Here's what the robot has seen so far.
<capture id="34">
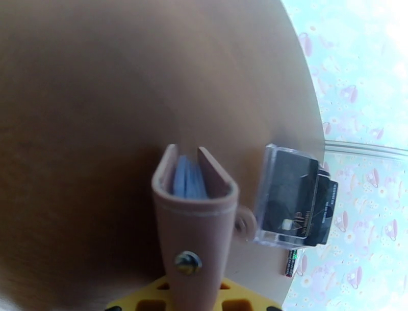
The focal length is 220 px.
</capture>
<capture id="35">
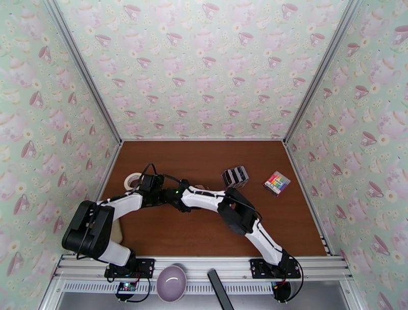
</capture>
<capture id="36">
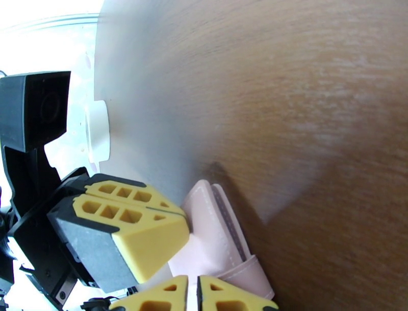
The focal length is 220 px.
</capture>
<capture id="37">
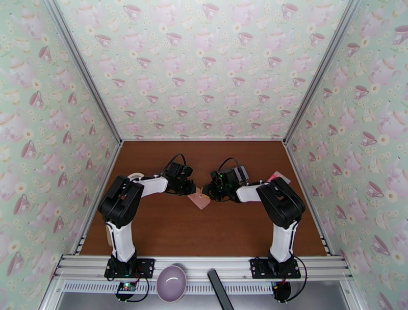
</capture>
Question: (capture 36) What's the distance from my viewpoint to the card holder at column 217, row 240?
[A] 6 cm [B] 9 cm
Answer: [B] 9 cm

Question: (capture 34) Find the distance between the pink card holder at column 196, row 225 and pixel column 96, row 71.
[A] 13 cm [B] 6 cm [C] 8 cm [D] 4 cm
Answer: [C] 8 cm

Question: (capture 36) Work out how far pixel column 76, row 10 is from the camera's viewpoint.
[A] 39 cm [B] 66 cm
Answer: [A] 39 cm

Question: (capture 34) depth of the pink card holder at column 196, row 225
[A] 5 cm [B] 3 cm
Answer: [A] 5 cm

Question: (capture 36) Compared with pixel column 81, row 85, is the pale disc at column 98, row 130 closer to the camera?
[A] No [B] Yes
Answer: [B] Yes

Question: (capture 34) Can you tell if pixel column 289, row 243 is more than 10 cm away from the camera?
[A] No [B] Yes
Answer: [B] Yes

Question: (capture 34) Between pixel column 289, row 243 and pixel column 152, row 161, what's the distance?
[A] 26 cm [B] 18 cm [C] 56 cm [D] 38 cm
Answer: [B] 18 cm

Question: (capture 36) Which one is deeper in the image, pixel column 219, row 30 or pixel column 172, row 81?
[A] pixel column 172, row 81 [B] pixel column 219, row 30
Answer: [A] pixel column 172, row 81

